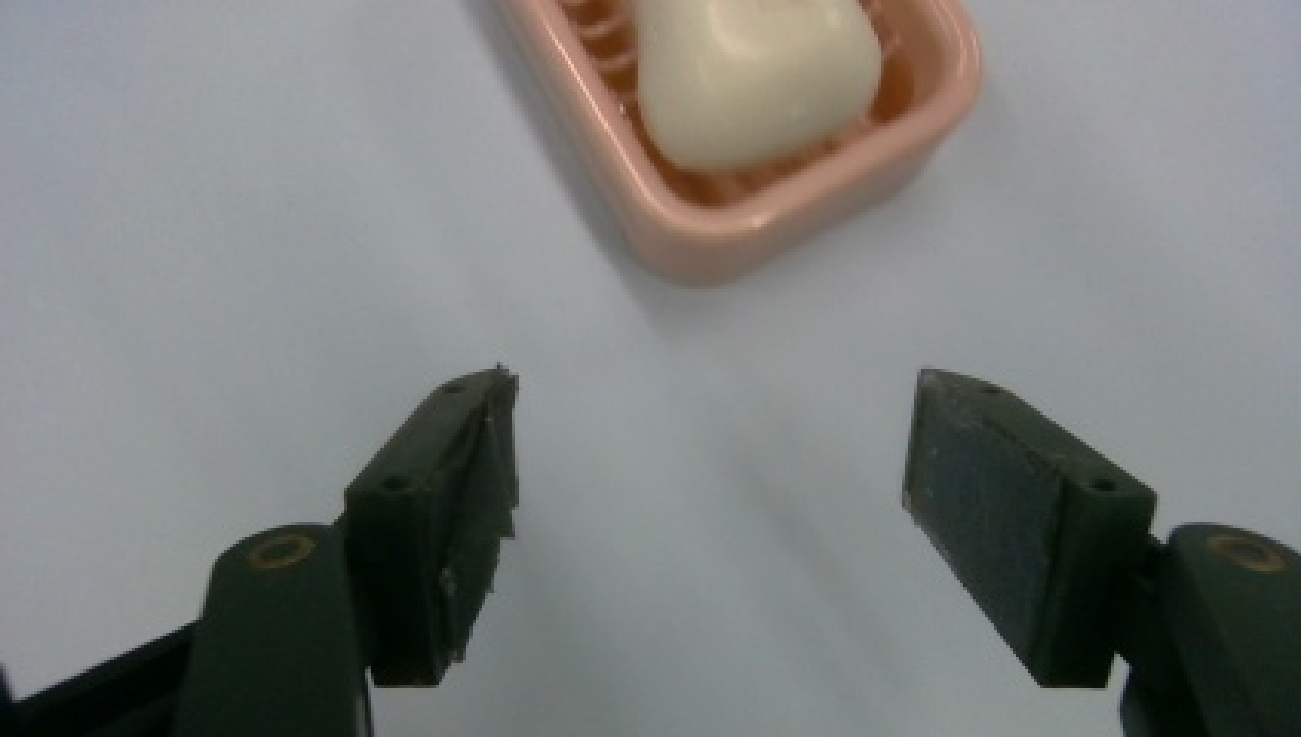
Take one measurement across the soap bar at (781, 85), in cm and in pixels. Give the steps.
Real size ~ 5.3 cm
Edge pixels: (639, 85), (876, 85)
Apparent size = 876 - 639 = 237 px
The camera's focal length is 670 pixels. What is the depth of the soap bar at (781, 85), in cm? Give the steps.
Distance from the camera = focal length * real size / apparent size = 670 * 5.3 / 237 = 15.0 cm
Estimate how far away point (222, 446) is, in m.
0.169
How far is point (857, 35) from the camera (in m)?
0.146
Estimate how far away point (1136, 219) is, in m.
0.174
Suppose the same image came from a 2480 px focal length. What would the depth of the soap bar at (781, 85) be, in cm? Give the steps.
Distance from the camera = focal length * real size / apparent size = 2480 * 5.3 / 237 = 55.5 cm
